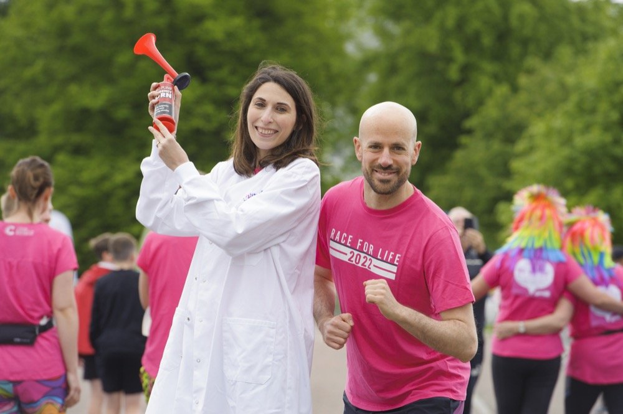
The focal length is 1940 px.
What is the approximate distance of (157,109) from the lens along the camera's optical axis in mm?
8531

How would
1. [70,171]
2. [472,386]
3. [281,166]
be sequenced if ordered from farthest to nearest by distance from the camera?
[70,171], [472,386], [281,166]

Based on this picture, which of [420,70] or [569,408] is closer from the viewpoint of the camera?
[569,408]

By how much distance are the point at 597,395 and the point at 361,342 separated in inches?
272

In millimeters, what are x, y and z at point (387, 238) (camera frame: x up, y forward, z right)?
(-140, 8516, 336)

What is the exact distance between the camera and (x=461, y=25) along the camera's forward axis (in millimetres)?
76250

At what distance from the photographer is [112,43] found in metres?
60.9

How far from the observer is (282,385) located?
26.2 feet

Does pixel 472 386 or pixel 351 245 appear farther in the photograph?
pixel 472 386

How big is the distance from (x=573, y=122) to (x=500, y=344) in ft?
159

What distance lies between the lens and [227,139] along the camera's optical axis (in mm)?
9984

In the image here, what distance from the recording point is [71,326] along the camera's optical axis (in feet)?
38.7

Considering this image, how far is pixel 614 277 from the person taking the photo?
51.0 feet

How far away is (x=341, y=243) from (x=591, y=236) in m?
7.36

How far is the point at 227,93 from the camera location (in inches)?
2378

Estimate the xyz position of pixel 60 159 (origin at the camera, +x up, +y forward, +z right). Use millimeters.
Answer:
(1469, 60031, -7798)

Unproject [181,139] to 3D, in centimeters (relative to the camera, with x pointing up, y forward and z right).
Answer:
(210, 6053, -406)

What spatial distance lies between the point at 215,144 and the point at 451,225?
53.3 m

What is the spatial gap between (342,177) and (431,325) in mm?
62140

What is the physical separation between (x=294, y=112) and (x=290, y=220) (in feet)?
2.30

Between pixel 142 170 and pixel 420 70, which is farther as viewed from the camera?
pixel 420 70

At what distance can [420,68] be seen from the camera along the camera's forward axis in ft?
253

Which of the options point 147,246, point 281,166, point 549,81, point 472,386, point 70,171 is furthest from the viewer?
point 549,81
